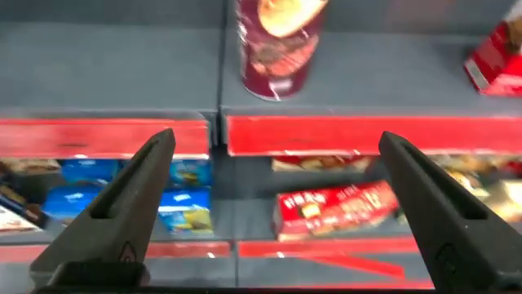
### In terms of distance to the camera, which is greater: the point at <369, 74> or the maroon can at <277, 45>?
the point at <369, 74>

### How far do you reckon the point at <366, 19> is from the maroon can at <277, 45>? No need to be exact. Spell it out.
one hundred ninety-four millimetres

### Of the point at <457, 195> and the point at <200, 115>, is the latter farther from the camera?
yes

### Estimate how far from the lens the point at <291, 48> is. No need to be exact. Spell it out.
two hundred four millimetres

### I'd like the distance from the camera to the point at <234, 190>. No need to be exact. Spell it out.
five hundred seventy-four millimetres

